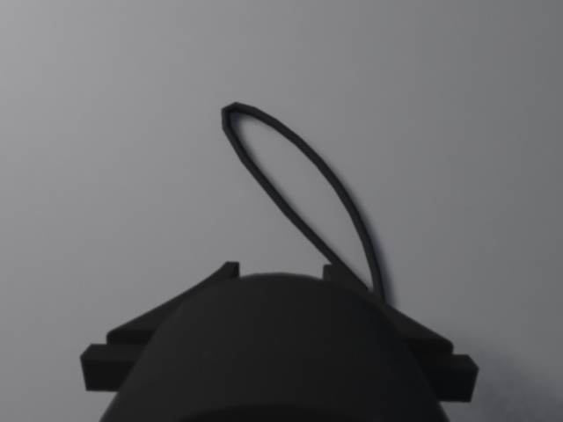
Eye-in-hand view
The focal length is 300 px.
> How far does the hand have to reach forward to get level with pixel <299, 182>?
6.6 cm
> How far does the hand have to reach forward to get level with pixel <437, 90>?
8.7 cm
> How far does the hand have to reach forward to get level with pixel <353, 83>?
8.8 cm
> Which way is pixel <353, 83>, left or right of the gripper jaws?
right
